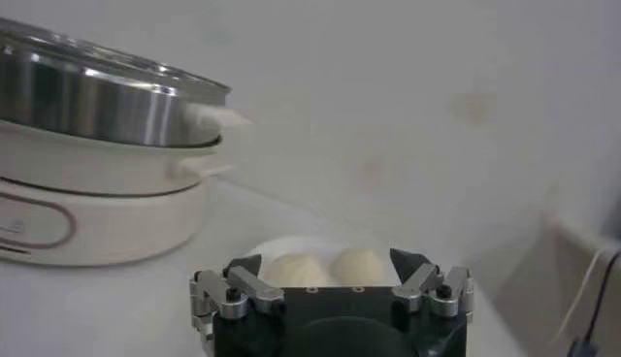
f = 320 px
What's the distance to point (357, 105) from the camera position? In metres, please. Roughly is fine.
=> 0.65
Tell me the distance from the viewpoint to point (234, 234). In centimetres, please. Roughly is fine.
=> 55
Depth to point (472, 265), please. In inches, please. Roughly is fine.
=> 27
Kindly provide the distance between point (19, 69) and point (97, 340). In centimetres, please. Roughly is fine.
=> 23
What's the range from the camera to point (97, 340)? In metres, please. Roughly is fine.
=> 0.27
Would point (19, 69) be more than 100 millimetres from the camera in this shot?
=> Yes.
